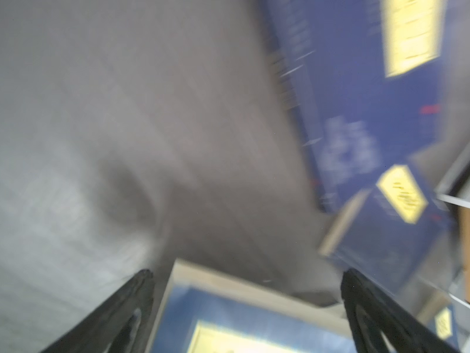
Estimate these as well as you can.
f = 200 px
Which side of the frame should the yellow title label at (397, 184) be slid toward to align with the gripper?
left

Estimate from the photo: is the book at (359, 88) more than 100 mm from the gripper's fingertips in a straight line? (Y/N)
Y

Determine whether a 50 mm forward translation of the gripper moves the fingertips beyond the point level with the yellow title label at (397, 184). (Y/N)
N

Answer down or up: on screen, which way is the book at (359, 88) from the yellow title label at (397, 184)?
up

